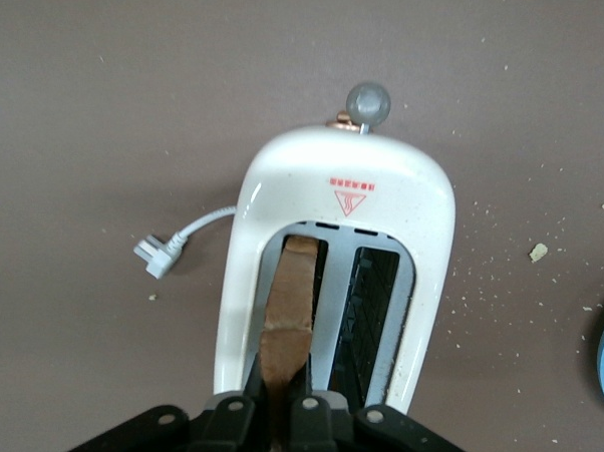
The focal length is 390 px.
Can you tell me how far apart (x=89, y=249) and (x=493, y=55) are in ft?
1.381

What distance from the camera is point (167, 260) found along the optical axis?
14.18 inches

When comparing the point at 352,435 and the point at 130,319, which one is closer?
the point at 352,435

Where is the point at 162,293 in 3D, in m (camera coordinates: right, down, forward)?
(-0.143, 0.069, 0.397)

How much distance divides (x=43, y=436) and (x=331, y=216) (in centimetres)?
45.8

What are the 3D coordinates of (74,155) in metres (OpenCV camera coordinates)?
(-0.215, -0.066, 0.367)

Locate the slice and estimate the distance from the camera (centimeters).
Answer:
(288, 294), 16.8 centimeters

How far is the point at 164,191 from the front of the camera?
37.3cm

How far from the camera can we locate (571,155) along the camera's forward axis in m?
0.356

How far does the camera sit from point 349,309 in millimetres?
244

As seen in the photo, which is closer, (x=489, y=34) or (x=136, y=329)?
(x=489, y=34)

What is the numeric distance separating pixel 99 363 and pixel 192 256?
16.4 centimetres

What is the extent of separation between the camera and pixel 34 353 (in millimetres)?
417

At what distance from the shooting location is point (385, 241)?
0.216 metres

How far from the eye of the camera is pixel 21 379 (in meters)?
0.425

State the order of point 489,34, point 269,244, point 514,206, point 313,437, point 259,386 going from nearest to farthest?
1. point 313,437
2. point 259,386
3. point 269,244
4. point 489,34
5. point 514,206

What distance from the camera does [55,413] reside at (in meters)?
0.434

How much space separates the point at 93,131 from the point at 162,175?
0.241 ft
